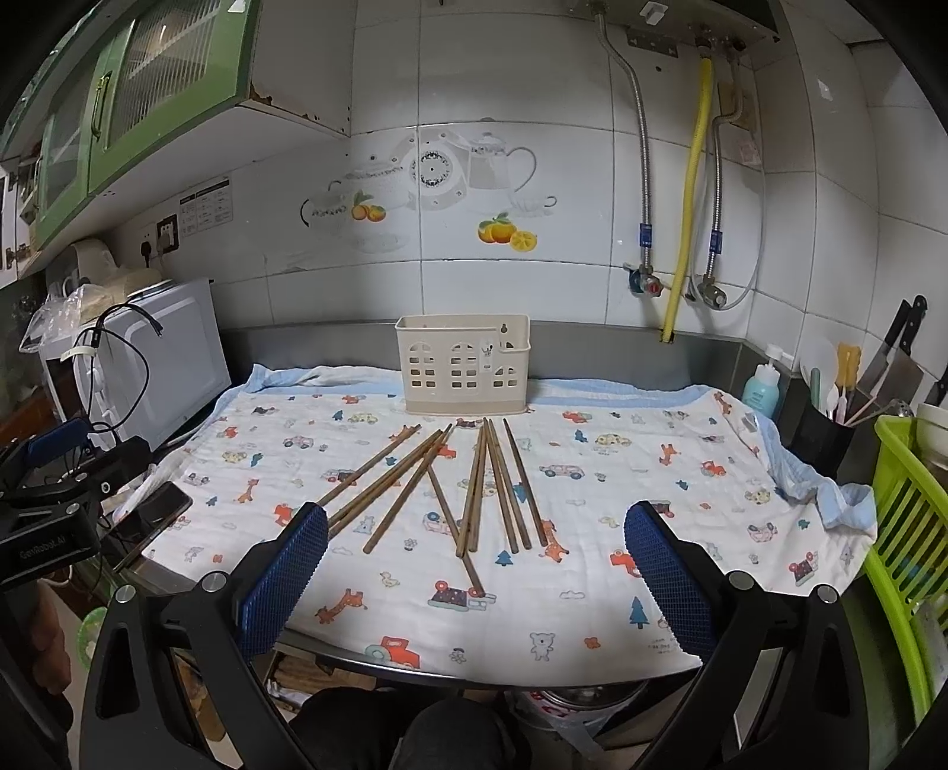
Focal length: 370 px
will need to grip the cream utensil caddy, how wide is it

18.9 cm

The cartoon-print cloth and the cream utensil caddy: which is further from the camera?

the cream utensil caddy

